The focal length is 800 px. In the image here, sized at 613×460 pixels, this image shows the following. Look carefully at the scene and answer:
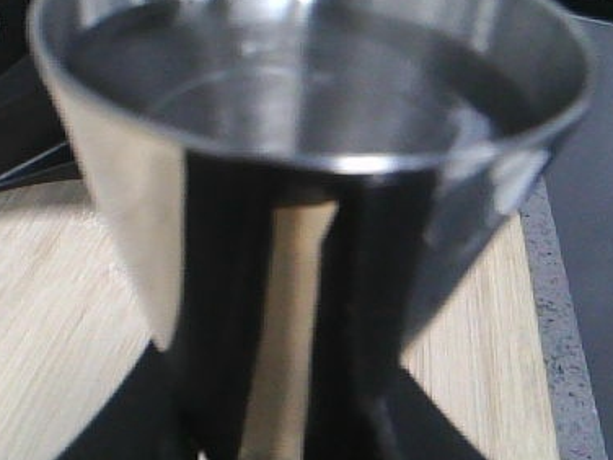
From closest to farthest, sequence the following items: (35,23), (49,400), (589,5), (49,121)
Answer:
(35,23) → (49,400) → (49,121) → (589,5)

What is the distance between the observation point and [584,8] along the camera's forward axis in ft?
2.56

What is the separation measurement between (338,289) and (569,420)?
9.69 inches

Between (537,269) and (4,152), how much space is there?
21.6cm

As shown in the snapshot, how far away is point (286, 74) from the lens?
0.09 meters

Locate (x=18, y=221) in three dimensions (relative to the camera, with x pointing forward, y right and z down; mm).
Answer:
(263, -95, -3)

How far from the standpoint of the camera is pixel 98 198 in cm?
6.4

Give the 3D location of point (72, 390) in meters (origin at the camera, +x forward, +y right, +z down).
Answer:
(0.218, -0.062, 0.042)

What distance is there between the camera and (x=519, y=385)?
0.890 feet

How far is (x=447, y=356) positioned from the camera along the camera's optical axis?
275 mm

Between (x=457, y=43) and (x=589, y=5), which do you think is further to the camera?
(x=589, y=5)

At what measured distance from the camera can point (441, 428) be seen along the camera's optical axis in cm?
8.1

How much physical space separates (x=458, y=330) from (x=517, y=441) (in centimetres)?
4.4

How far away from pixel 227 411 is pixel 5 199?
0.22 metres

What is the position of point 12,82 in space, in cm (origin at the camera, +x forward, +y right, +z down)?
(23.2, -8.7, -4.3)

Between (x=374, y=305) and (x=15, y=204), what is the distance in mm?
230

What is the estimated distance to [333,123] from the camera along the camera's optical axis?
0.310ft

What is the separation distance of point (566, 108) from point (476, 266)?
244mm

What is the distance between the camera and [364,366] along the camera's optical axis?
2.84 inches

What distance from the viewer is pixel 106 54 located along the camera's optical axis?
79 mm

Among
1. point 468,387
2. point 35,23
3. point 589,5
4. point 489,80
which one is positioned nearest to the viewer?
point 35,23

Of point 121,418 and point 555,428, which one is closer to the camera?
point 121,418

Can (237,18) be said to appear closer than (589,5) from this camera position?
Yes
